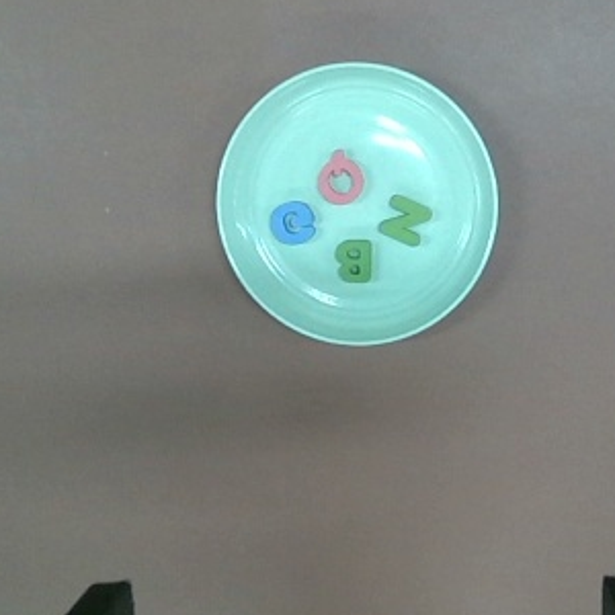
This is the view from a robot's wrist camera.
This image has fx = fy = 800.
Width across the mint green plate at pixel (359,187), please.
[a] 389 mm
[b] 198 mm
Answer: [b]
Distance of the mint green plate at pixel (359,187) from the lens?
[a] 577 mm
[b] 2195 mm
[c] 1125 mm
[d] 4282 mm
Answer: [a]
